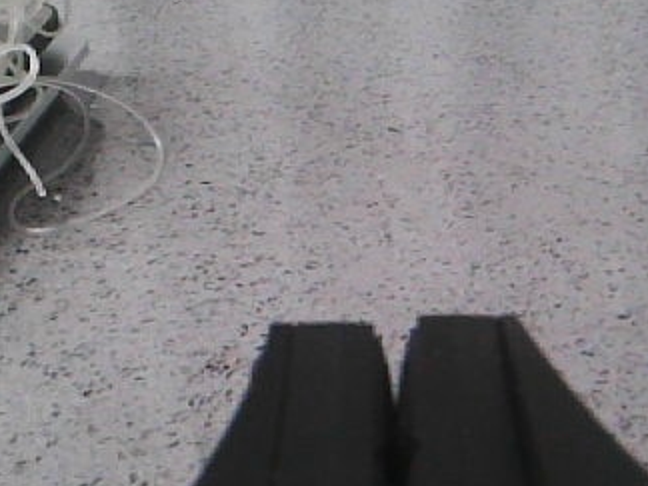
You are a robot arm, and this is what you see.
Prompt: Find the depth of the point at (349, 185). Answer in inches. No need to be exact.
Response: 13 inches

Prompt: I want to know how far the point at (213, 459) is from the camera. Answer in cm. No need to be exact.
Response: 9 centimeters

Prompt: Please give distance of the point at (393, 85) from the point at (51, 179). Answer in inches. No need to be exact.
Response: 5 inches

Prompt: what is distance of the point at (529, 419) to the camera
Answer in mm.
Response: 88 millimeters

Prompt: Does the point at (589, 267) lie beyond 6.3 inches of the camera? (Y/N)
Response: Y

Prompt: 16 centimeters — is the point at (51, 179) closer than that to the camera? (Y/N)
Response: N

